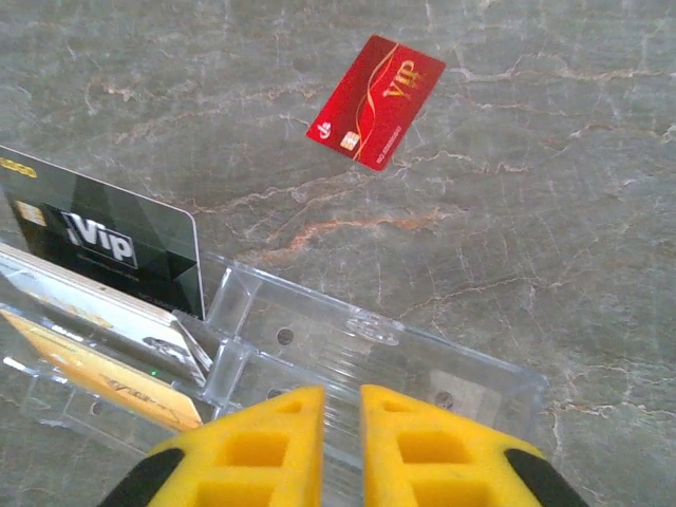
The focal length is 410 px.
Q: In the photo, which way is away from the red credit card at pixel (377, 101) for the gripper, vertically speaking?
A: Down
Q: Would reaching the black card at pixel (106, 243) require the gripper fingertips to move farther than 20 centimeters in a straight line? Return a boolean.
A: False
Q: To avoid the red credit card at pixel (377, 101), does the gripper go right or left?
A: Left
